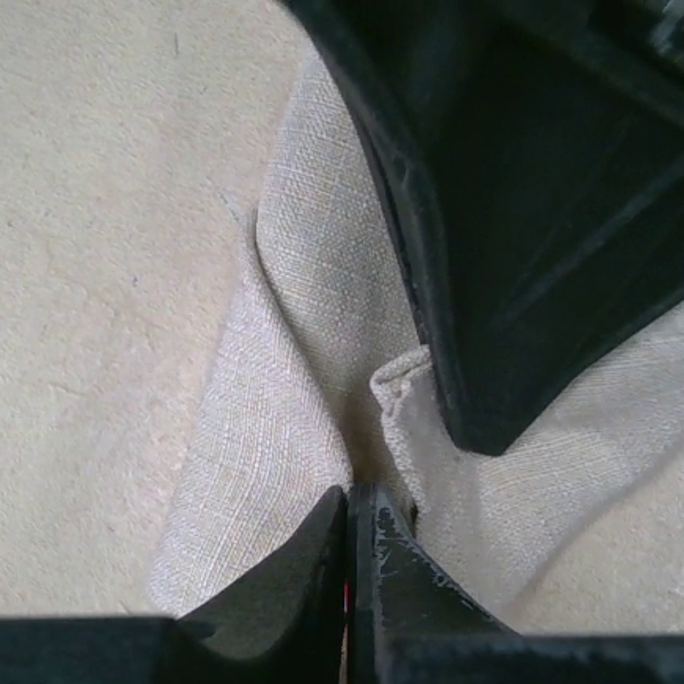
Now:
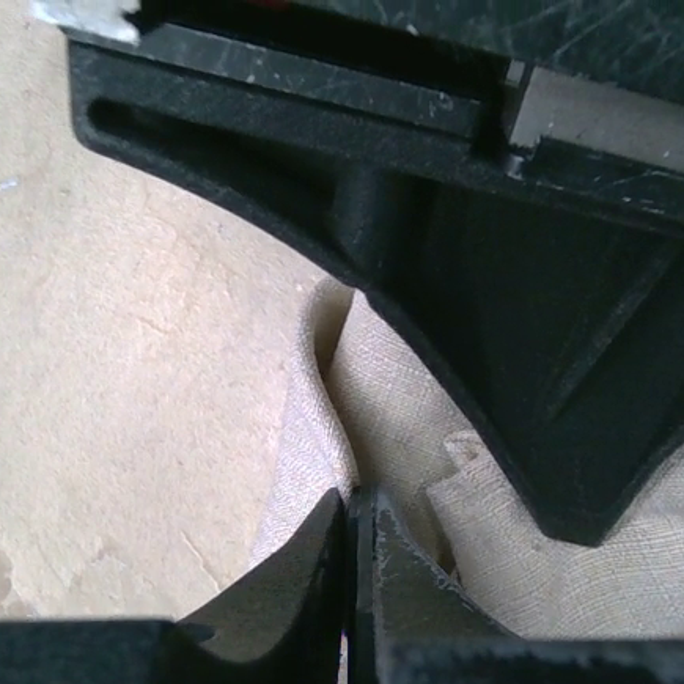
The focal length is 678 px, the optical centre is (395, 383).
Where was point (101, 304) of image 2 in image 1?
[4, 373]
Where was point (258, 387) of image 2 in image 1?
[191, 438]
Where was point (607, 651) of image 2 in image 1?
on the gripper
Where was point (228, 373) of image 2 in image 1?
[157, 428]
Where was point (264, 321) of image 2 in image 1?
[191, 370]
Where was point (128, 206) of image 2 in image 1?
[28, 269]
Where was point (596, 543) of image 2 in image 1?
moved
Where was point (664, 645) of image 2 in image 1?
on the gripper
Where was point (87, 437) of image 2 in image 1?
out of view
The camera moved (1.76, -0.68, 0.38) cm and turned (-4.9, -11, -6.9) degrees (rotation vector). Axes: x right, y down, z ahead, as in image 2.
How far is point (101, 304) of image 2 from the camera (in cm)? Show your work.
Same point in image 1: (4, 373)
Lens distortion: small
Without the rotation = (4, 373) rotated by (4.9, 11, 6.9) degrees = (167, 282)
Disparity in x = 167 - 101 = 66 px
Pixels from centre = 167 - 395 = -228 px
Depth = (focal length × move right - pixels from centre × move ahead) / disparity = (678 × 1.76 - (-228) × 0.38) / 66 = (1193.28 - (-86.64)) / 66 = 1279.92 / 66 = 19.4 cm
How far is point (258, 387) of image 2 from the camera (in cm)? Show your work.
Same point in image 1: (191, 438)
Lens distortion: small
Without the rotation = (191, 438) rotated by (4.9, 11, 6.9) degrees = (325, 363)
Disparity in x = 325 - 258 = 67 px
Pixels from centre = 325 - 395 = -70 px
Depth = (focal length × move right - pixels from centre × move ahead) / disparity = (678 × 1.76 - (-70) × 0.38) / 67 = (1193.28 - (-26.6)) / 67 = 1219.88 / 67 = 18.2 cm
